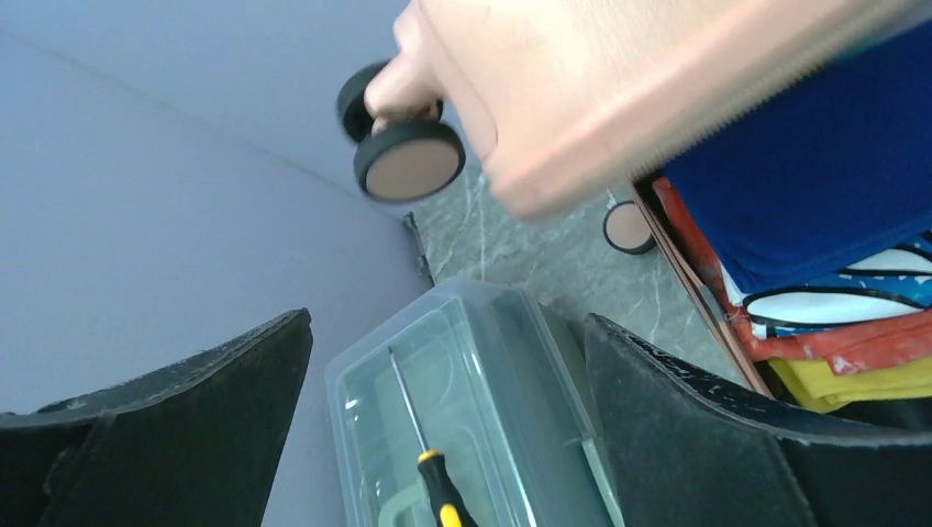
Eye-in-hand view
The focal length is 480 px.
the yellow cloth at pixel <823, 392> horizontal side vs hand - Right
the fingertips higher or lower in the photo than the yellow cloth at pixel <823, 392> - Higher
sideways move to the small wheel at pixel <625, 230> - Right by 0.17 meters
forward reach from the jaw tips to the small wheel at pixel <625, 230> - 0.26 meters
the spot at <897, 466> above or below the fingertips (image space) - Below
